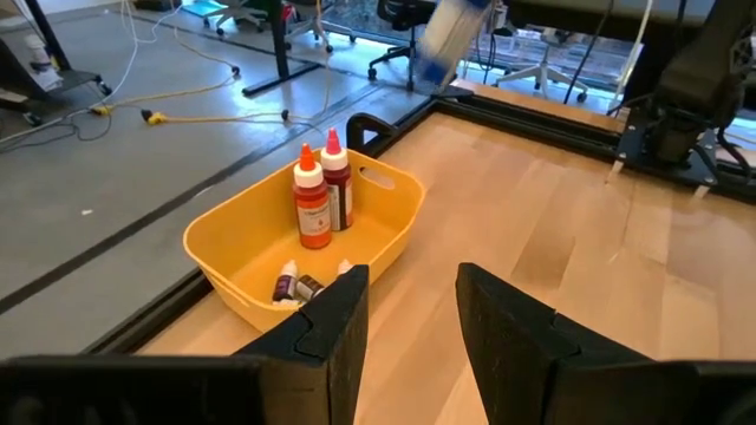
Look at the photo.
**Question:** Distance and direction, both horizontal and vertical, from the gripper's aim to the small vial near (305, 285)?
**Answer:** Left: 0.083 m / down: 0.131 m

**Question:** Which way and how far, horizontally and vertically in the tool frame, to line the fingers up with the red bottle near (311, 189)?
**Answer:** Left: 0.080 m / down: 0.048 m

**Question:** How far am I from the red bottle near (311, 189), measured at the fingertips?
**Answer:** 0.279 m

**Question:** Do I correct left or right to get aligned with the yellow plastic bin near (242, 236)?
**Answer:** Left

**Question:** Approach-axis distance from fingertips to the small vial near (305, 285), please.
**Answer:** 0.222 m

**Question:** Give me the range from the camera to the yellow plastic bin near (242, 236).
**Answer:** 0.381 m

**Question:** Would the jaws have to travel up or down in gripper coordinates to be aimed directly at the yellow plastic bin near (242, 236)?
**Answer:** Down

